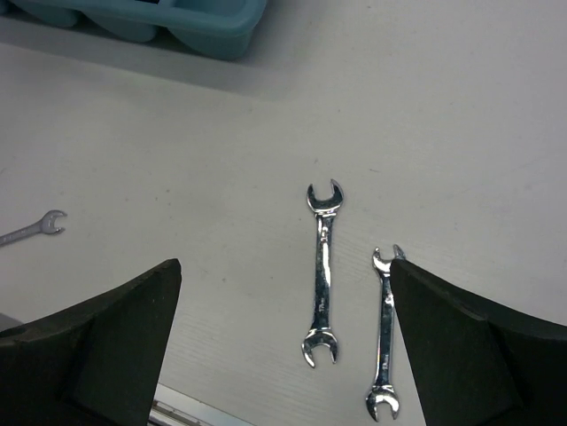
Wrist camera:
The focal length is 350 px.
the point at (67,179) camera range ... 41.6 cm
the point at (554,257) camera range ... 32.1 cm
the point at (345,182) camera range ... 36.9 cm
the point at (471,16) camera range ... 40.9 cm
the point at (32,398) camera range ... 6.4 cm
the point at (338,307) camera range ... 33.5 cm
